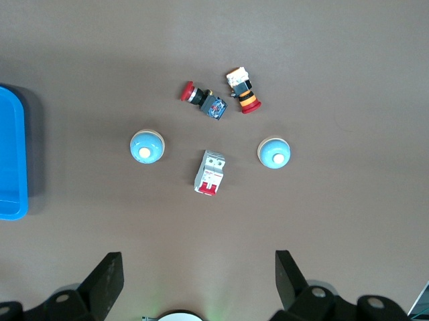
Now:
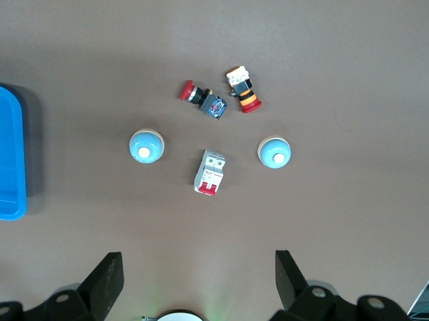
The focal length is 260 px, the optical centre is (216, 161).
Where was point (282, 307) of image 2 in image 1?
on the gripper
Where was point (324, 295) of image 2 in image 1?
on the gripper
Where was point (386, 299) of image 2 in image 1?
on the gripper
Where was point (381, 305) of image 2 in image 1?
on the gripper
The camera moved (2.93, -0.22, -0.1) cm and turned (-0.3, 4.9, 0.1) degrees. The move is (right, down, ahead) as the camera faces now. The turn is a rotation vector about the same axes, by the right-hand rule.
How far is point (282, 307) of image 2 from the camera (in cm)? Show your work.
Match in image 1: it moves with the camera, so can't triangulate
Depth by eye: about 71.5 cm
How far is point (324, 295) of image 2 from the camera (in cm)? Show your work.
Match in image 1: it moves with the camera, so can't triangulate
Depth by eye: about 10.1 cm
